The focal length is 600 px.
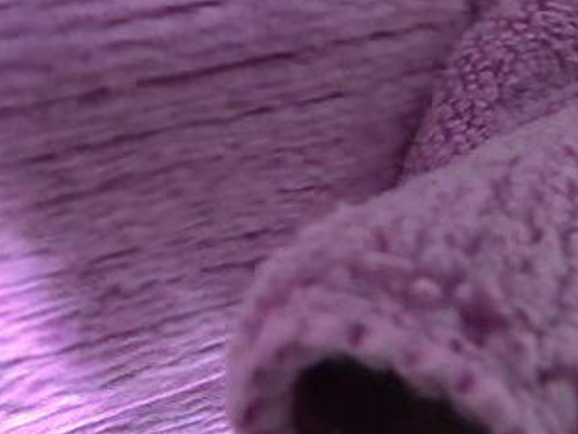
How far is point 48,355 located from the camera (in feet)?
0.363

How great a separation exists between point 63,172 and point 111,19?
1.02 inches

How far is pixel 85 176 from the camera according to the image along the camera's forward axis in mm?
104

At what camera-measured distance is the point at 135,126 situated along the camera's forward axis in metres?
0.105

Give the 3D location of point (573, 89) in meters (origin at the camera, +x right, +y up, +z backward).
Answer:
(0.051, 0.023, -0.105)

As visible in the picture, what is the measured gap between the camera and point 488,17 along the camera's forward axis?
11.3 cm

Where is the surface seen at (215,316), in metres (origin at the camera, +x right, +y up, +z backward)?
(-0.014, -0.019, -0.117)

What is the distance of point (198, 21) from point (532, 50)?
0.060 metres

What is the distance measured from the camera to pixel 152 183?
10.8 centimetres

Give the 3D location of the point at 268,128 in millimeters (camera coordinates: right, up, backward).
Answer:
(-3, 16, -111)

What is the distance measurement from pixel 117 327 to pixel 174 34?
5.3 cm

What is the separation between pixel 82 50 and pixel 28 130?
0.015 metres

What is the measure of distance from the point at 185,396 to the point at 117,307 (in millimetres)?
24

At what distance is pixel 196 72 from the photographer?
10.5 cm

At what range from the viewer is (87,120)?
0.102 metres

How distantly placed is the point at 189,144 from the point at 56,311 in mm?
38

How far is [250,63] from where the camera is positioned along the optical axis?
10.7cm

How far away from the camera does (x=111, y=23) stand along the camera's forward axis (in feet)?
0.325
